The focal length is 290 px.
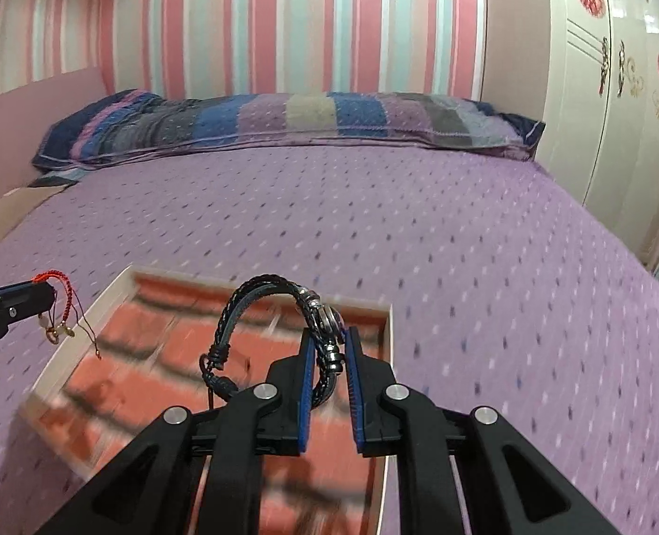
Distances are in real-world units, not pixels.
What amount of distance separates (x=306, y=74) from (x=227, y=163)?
888mm

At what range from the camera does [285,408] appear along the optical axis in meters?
0.070

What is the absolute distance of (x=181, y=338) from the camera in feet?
0.896

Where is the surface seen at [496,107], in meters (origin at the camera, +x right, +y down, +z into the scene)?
(0.839, -0.793, 1.113)

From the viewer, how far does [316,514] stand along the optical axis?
15.1 cm

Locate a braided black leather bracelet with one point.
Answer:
(275, 314)

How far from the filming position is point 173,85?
1239 millimetres

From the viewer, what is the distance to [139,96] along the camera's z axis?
1137 millimetres

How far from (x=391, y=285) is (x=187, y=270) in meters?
0.269

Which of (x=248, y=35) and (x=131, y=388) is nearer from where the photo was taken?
(x=131, y=388)

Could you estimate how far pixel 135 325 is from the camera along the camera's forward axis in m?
0.279

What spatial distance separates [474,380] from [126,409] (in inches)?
13.07

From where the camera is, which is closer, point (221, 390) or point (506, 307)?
point (221, 390)

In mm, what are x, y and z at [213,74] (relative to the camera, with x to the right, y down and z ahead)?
(-622, -1044, 1227)

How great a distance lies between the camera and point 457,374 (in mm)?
248

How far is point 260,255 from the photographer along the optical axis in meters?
0.394

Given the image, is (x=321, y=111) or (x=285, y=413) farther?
(x=321, y=111)

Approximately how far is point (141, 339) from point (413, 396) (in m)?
0.303
